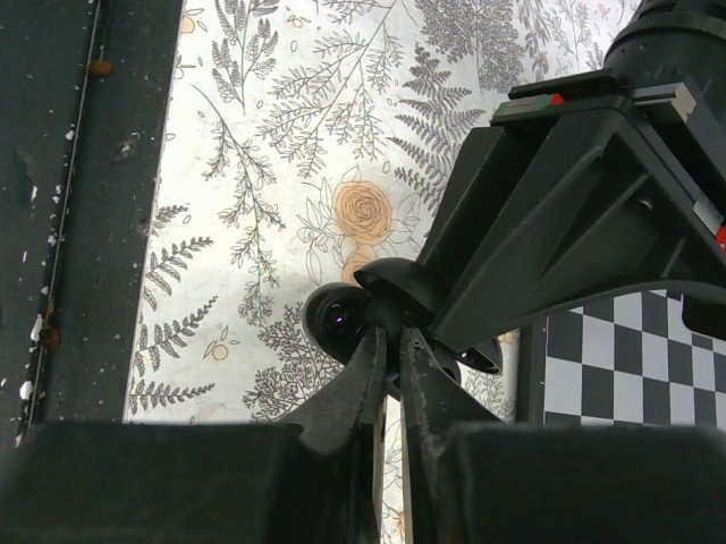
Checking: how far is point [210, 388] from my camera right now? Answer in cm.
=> Approx. 24.1 centimetres
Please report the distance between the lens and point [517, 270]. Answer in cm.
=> Approx. 14.8 centimetres
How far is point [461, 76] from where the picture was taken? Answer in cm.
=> Approx. 35.9 centimetres
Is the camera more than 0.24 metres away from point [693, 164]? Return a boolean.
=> False
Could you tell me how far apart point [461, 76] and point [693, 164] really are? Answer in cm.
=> Approx. 23.8 centimetres
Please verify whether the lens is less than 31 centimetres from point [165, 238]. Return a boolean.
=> True
